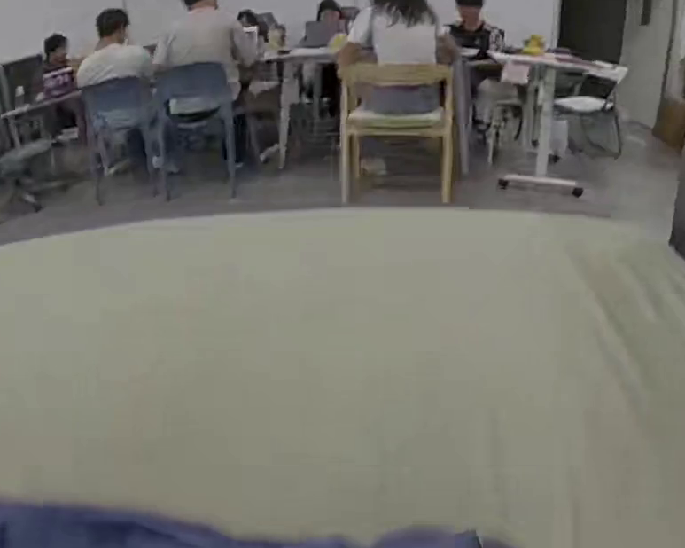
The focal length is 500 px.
<question>Does pixel (348, 462) fall at a range of less than 0.22m from the camera?</question>
<answer>No.</answer>
<question>Would you say pixel (124, 35) lies more than 2m from where the camera is?</question>
<answer>Yes.</answer>
<question>which is nearer, pixel (55, 198) or pixel (677, 50)</question>
<answer>pixel (55, 198)</answer>
<question>Where along the depth axis is pixel (239, 77), counting from the camera (meters)? Roughly is fine. Number only.</question>
<answer>2.9</answer>
